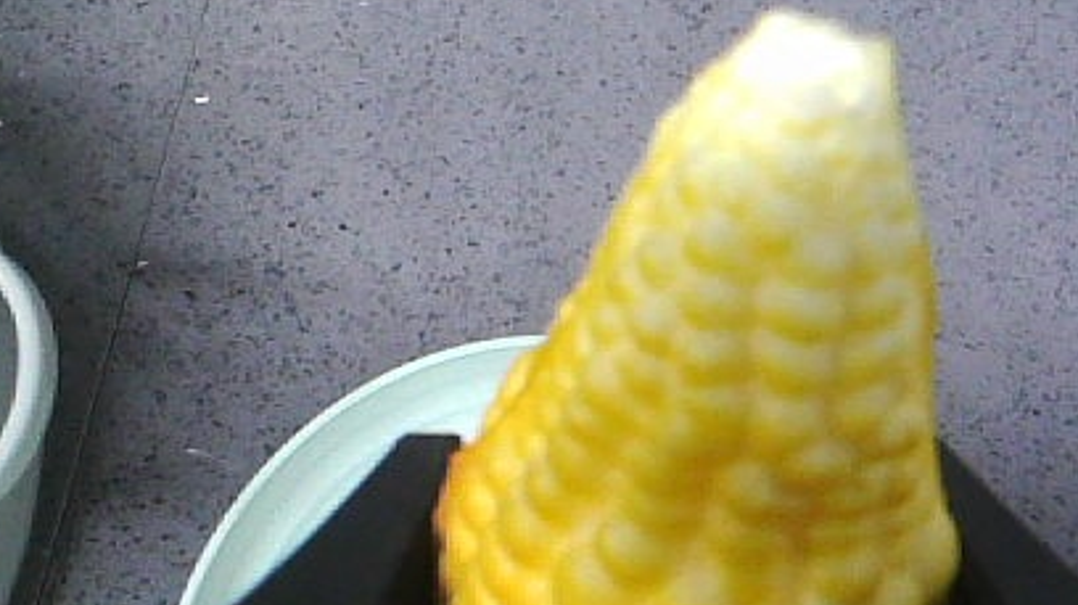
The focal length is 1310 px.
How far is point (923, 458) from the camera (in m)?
0.092
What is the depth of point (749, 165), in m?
0.080
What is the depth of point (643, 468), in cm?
8.5
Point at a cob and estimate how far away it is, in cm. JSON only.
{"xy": [704, 542], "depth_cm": 8.5}
